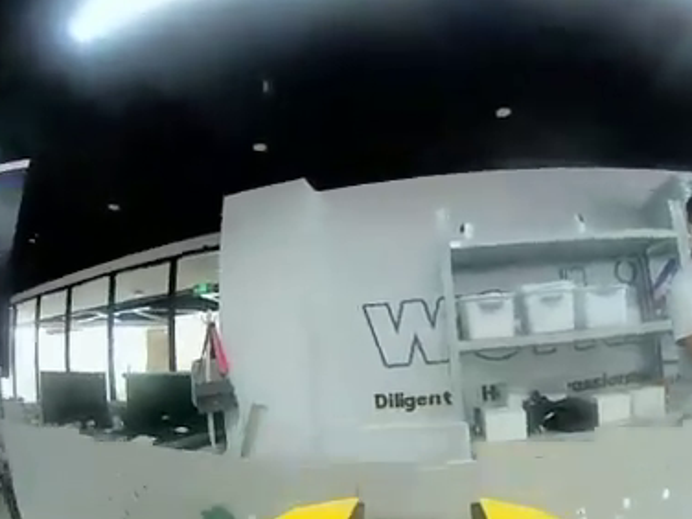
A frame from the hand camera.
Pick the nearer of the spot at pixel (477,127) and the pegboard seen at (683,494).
the pegboard seen at (683,494)
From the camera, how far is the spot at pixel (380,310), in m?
2.732 metres
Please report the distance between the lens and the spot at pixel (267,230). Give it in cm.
300.0 centimetres
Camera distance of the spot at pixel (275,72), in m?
2.043 metres
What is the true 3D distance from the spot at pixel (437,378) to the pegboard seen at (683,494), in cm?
251.1 centimetres
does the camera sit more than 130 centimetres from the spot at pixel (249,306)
yes
